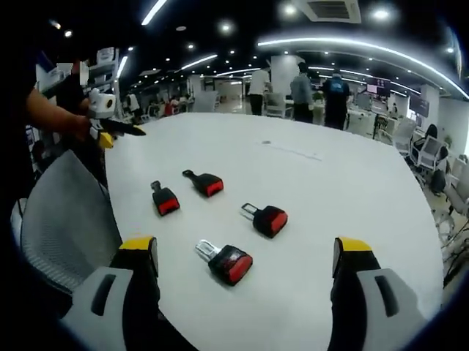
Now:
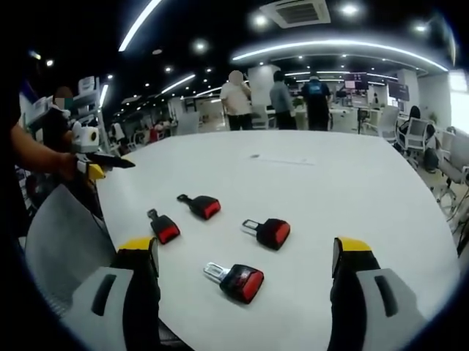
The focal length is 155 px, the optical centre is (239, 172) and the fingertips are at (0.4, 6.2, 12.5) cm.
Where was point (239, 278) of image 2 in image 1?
[228, 260]
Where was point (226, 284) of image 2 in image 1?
[214, 264]
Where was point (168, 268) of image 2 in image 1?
[163, 241]
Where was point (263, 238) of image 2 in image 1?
[259, 224]
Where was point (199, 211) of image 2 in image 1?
[202, 188]
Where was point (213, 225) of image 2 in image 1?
[214, 204]
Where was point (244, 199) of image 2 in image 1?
[247, 183]
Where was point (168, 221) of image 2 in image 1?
[169, 194]
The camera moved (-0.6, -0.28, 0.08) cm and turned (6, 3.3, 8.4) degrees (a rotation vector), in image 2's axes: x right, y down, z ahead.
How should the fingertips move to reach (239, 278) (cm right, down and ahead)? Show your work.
Match in image 1: (228, 260)
Lens distortion: too large to triangulate
Estimated depth ≈ 16.9 cm
Right of the camera ≈ 0.1 cm
Down from the camera ≈ 14.0 cm
Offset = (right, down, depth) - fingertips = (0.1, 14.0, 16.9) - (0.4, 6.2, 12.5) = (-0.3, 7.8, 4.4) cm
If I closed now, would that point be between the fingertips? no
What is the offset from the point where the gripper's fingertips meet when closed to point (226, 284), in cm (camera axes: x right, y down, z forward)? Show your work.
Match in image 1: (214, 264)
Lens distortion: too large to triangulate
Estimated depth ≈ 16.6 cm
Right of the camera ≈ -1.8 cm
Down from the camera ≈ 15.0 cm
Offset = (right, down, depth) - fingertips = (-1.8, 15.0, 16.6) - (0.4, 6.2, 12.5) = (-2.2, 8.8, 4.1) cm
If I closed now, would that point be between the fingertips? no
